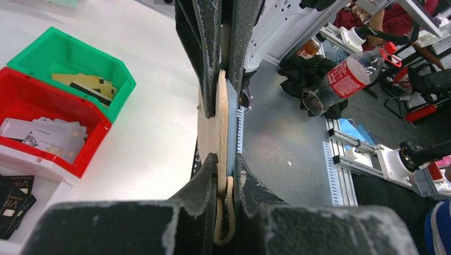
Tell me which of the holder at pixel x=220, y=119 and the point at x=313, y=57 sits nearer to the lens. The holder at pixel x=220, y=119, by the look of it.
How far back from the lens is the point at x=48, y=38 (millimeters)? It's about 430 mm away.
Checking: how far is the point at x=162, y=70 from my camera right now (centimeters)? It's roughly 62.9 cm from the lens.
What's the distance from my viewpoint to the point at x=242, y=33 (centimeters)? Estimated at 11.9 cm.
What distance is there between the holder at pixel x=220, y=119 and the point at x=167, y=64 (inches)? About 23.2 in.
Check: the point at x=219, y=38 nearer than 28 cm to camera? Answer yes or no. Yes.
